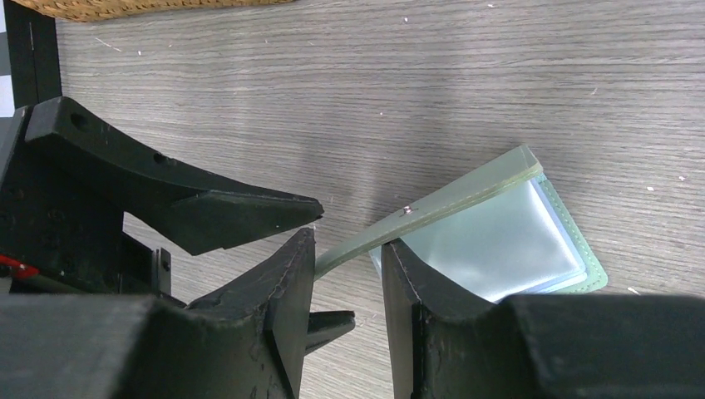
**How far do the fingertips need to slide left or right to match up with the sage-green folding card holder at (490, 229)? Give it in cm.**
Right by 7.5 centimeters.

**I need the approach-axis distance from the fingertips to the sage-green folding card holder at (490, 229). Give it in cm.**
Roughly 2.8 centimeters.

